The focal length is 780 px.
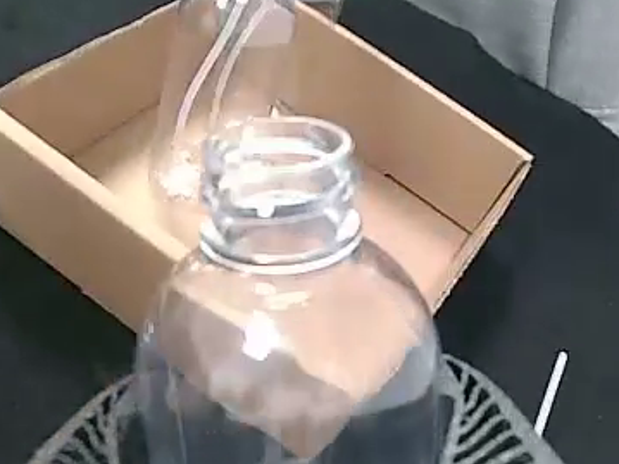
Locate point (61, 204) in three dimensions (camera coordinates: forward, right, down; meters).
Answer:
(0.257, -0.081, -0.009)

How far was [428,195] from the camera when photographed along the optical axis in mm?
355

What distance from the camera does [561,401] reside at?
0.311 m

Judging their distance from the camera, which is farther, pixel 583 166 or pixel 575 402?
pixel 583 166

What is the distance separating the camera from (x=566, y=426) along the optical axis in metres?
0.304

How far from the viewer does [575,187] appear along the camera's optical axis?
0.395 m

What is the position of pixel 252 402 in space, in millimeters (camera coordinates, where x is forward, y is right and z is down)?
(98, -7, 21)

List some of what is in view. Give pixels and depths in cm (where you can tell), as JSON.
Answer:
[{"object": "clear open-necked bottle", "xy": [288, 349]}, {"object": "box", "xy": [443, 178], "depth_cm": 34.4}]

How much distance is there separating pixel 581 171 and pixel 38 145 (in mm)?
272

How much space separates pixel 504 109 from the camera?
16.48 inches

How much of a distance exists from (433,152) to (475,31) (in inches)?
4.63

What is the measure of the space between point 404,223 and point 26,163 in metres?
0.164

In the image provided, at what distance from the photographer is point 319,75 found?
34.2 centimetres

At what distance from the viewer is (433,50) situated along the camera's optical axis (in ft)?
1.416

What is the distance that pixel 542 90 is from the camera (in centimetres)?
42.6

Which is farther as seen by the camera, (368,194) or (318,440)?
(368,194)

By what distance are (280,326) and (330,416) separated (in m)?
0.013

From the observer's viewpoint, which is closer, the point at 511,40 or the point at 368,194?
the point at 368,194
